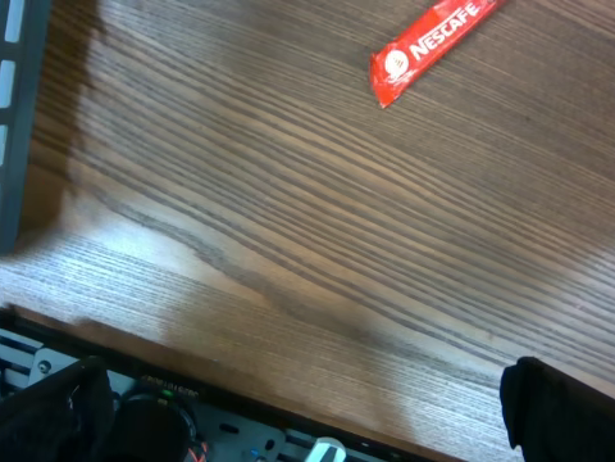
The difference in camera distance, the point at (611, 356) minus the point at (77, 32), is 5.9 centimetres.
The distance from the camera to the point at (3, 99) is 23.5 centimetres.
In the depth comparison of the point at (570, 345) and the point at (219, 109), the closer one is the point at (219, 109).
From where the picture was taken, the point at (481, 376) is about 34.2 centimetres away.
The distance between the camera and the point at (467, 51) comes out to 27.5 centimetres.
